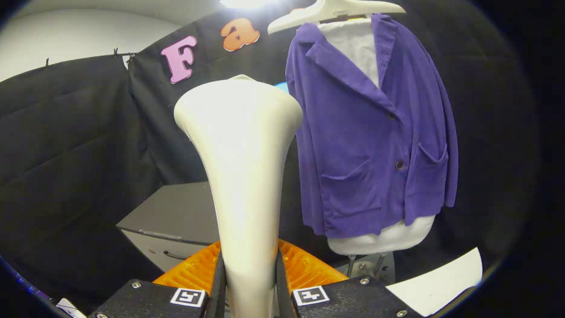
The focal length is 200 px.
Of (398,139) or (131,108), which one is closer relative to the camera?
(398,139)

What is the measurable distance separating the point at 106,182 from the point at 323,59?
46.93 inches

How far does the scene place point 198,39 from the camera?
0.879 m

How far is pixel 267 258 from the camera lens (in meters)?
0.108

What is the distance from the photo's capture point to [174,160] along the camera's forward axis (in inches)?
44.22

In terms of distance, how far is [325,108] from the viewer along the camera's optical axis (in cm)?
41.8

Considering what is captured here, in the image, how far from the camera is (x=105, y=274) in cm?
57.8

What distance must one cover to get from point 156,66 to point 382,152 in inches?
51.12

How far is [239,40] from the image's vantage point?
87.9 cm

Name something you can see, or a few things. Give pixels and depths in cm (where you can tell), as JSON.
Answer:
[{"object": "purple jacket", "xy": [369, 131], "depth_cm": 41.2}, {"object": "garment steamer", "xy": [242, 172], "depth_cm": 11.1}, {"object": "cream hanger", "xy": [333, 8]}, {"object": "grey cabinet", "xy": [176, 221], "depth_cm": 45.0}, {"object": "white mannequin torso", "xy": [380, 237], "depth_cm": 47.4}]

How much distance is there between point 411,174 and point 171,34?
1.426 meters

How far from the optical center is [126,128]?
0.928 meters

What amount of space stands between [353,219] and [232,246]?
1.494 feet

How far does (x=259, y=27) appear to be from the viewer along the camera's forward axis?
83.5 centimetres

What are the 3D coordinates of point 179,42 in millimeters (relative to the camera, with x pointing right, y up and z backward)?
(-584, 823, -877)

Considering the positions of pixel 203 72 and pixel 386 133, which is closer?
pixel 386 133

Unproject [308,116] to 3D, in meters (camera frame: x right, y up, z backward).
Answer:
(0.060, 0.108, -0.433)

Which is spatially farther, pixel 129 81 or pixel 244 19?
pixel 129 81
